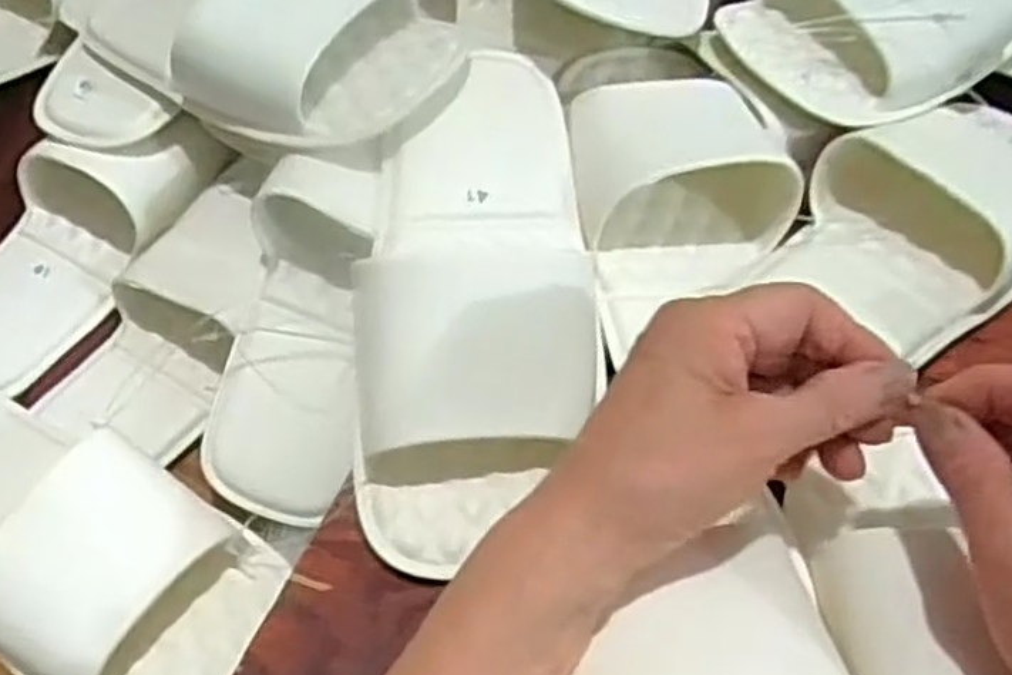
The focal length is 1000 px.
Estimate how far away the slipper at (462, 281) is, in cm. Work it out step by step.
Edges: (472, 56), (469, 554)
Physical size parallel to the image plane ~ 21.0 cm
Size in the image = sqrt((472 - 469)**2 + (554 - 56)**2) = 498 px
Distance from the camera = focal length * physical size / size in the image = 1000 * 21.0 / 498 = 42.2 cm
